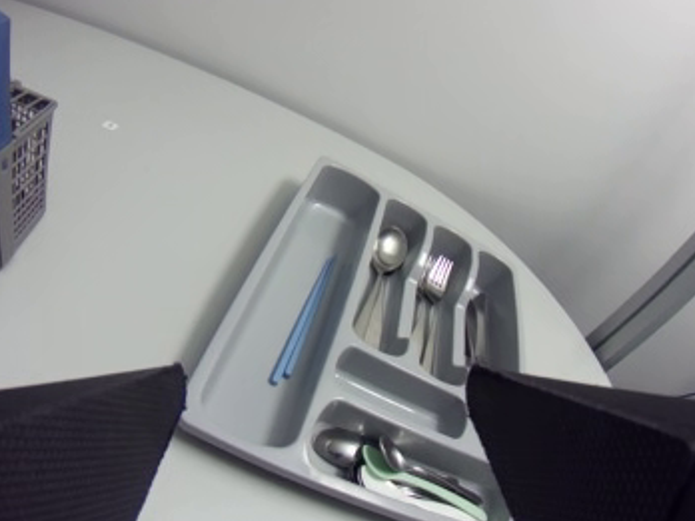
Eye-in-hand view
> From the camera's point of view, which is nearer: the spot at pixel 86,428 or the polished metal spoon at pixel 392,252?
The spot at pixel 86,428.
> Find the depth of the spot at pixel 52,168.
Approximately 15.5 inches.
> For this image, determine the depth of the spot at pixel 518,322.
Approximately 19.0 inches.
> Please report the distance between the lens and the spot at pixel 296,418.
Approximately 12.5 inches.
